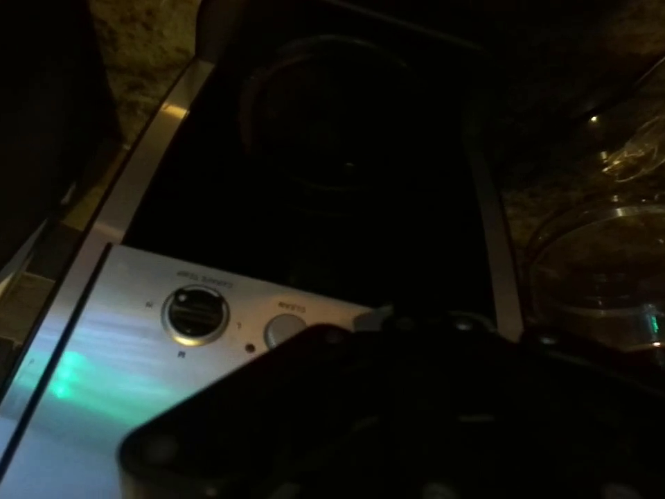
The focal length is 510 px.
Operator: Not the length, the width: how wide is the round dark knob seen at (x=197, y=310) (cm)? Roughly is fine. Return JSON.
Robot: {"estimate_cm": 2}
